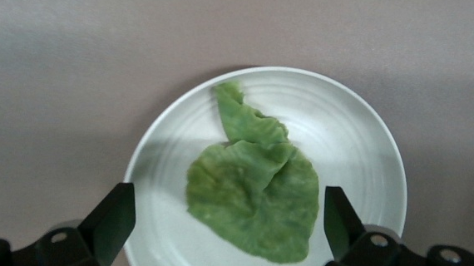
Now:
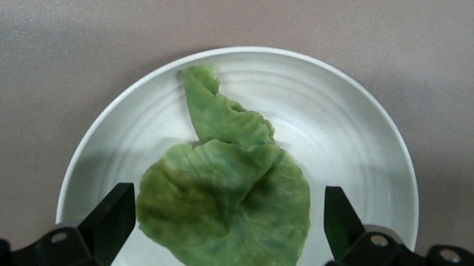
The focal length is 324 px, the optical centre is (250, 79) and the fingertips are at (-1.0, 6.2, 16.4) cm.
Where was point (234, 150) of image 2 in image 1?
[257, 148]
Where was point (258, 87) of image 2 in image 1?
[274, 97]
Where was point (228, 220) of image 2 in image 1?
[254, 204]
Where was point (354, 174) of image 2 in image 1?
[354, 166]
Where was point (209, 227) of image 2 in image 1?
[240, 209]
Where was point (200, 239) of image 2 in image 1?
[234, 219]
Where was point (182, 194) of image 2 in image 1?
[217, 184]
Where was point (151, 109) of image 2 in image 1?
[190, 117]
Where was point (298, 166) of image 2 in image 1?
[308, 160]
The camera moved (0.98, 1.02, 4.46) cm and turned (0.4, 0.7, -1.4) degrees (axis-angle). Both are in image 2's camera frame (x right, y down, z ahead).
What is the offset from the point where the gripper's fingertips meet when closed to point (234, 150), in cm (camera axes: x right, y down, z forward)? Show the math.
In image 1: (257, 148)
Lens distortion: small
Corrected for the turn = (257, 148) rotated by (-0.4, -0.7, 1.4) degrees = (251, 150)
Parallax in x = 251 - 234 = 17 px
Pixels from centre = 251 - 250 = 1 px
Depth = (focal length * move right - pixels from centre * move ahead) / parallax = (324 * 0.98 - 1 * 4.46) / 17 = (317.52 - 4.46) / 17 = 313.06 / 17 = 18.4 cm
Right of the camera = (x - centre x) * depth / focal length = (234 - 250) * 18.4 / 324 = -0.9 cm
Down from the camera = (y - centre y) * depth / focal length = (150 - 79) * 18.4 / 324 = 4.0 cm
Offset = (right, down, depth) - fingertips = (-0.9, 4.0, 18.4) - (-1.0, 6.2, 16.4) = (0.1, -2.2, 2.0) cm
If I closed now, would that point be between the fingertips? no
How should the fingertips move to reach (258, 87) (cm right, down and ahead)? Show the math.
In image 1: (274, 97)
Lens distortion: small
Corrected for the turn = (274, 97) rotated by (-0.4, -0.7, 1.4) degrees = (270, 100)
Parallax in y = 100 - 87 = 13 px
Pixels from centre = 100 - 79 = 21 px
Depth = (focal length * move down - pixels from centre * move ahead) / parallax = (324 * 1.02 - 21 * 4.46) / 13 = (330.48 - 93.66) / 13 = 236.82 / 13 = 18.2 cm
Right of the camera = (x - centre x) * depth / focal length = (258 - 250) * 18.2 / 324 = 0.4 cm
Down from the camera = (y - centre y) * depth / focal length = (87 - 79) * 18.2 / 324 = 0.4 cm
Offset = (right, down, depth) - fingertips = (0.4, 0.4, 18.2) - (-1.0, 6.2, 16.4) = (1.4, -5.8, 1.8) cm
If I closed now, would that point be between the fingertips? no
